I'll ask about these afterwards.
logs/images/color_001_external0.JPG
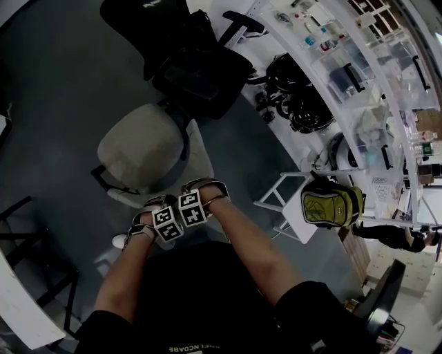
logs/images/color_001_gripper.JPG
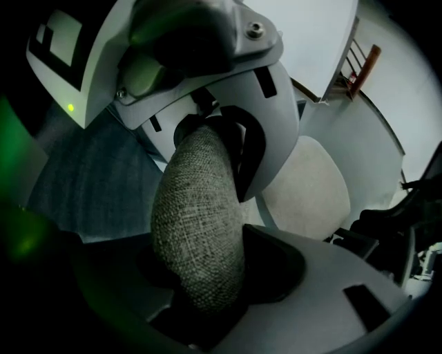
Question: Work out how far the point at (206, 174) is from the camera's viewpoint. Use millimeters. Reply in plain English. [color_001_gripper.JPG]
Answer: Seen from the camera, the point at (206, 174) lies at a depth of 67 mm.

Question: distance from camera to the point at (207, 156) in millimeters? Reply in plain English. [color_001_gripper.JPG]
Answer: The z-distance from the camera to the point at (207, 156) is 72 mm.

